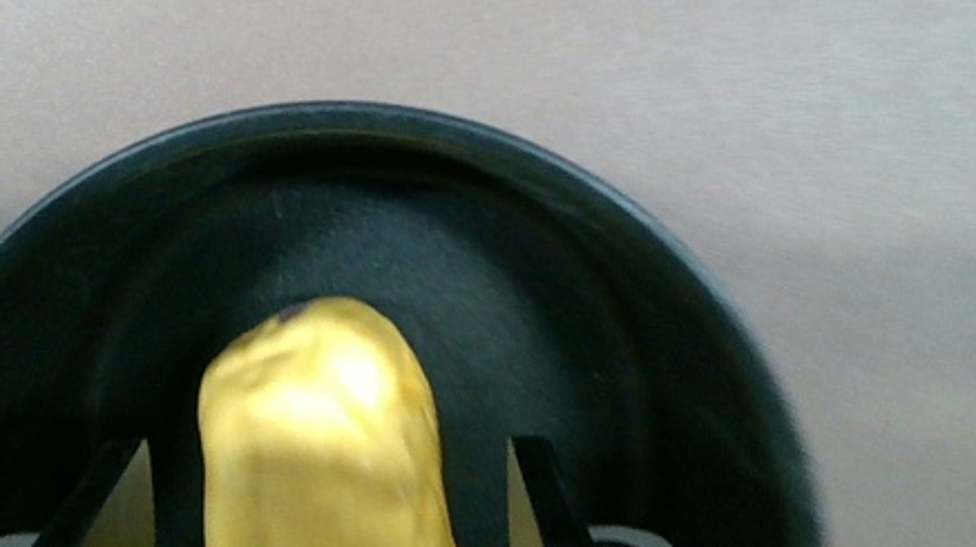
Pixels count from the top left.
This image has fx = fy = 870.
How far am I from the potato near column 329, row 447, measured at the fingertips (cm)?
2.4 centimeters.
